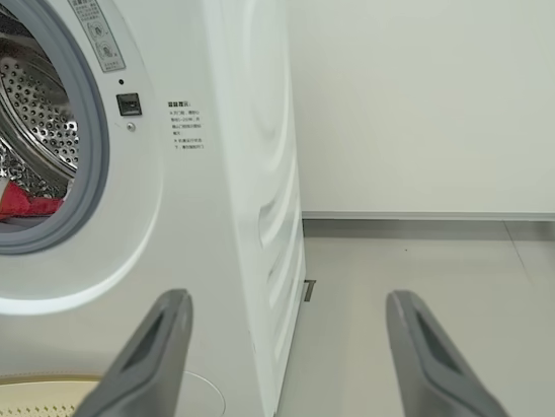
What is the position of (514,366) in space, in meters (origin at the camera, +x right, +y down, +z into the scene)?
(0.371, 0.244, 0.744)

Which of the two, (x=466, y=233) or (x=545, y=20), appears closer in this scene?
(x=545, y=20)

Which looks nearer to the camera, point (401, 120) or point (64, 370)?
point (64, 370)

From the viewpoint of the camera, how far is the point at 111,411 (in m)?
0.072

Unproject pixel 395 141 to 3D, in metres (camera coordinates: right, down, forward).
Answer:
(0.237, -0.132, 1.040)

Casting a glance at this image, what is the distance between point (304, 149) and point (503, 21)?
1.378ft

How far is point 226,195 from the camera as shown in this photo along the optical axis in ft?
1.621

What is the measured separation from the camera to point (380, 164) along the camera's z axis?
1066mm

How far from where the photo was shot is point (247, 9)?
22.47 inches

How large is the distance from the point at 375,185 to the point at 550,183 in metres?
0.347

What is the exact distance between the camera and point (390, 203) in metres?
1.099

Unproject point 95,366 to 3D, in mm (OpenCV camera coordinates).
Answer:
(-237, 203, 614)

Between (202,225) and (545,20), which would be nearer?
(202,225)

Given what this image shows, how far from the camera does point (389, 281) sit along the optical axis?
101.0 centimetres

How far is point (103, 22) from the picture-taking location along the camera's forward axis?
45.8 centimetres

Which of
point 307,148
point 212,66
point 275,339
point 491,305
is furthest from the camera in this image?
point 307,148

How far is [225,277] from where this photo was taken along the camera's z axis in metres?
0.531

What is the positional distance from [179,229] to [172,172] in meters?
0.061

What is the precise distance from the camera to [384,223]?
1273 millimetres

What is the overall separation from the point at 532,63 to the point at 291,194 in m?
0.495

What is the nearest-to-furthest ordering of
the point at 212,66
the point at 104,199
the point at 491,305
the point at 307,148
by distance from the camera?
the point at 212,66 < the point at 104,199 < the point at 491,305 < the point at 307,148

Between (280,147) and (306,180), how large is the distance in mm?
367

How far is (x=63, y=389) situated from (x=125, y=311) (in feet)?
0.488
